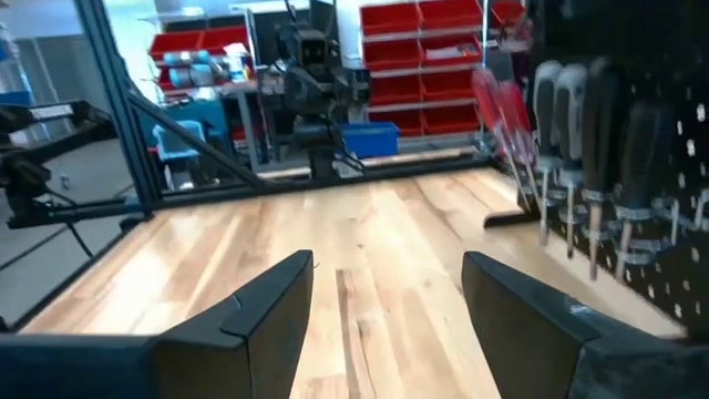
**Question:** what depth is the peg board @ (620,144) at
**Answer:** Approx. 26.1 cm.

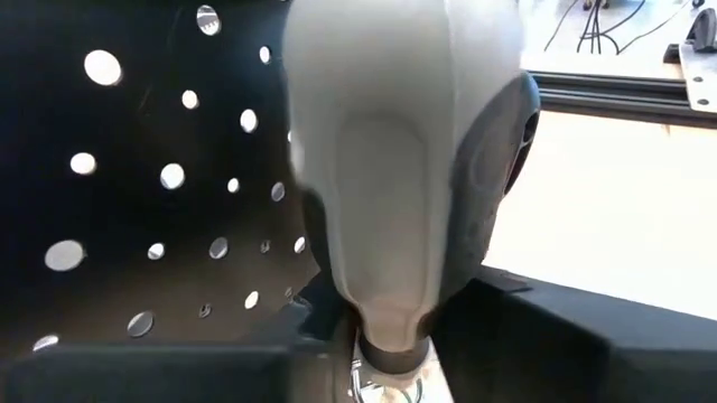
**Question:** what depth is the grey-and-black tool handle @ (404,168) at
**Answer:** Approx. 5.8 cm.

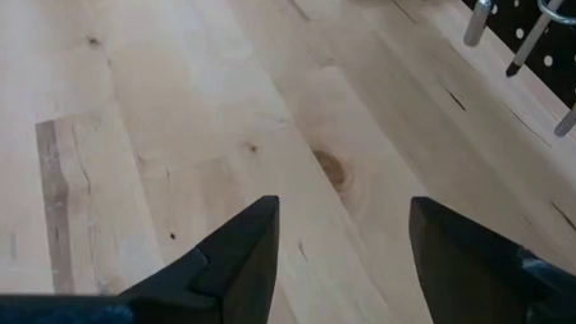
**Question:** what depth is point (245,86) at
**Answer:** Approx. 24.9 cm.

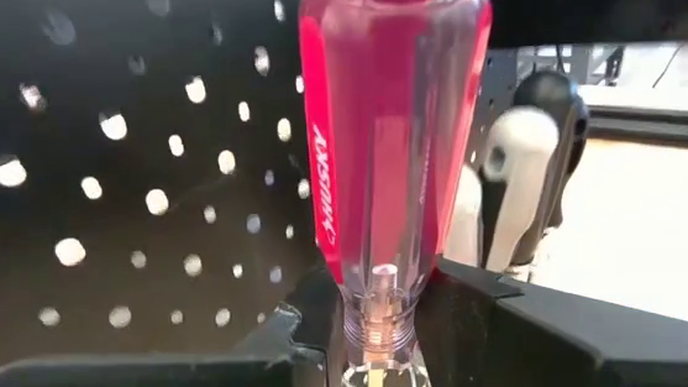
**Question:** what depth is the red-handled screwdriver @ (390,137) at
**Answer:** Approx. 5.9 cm.

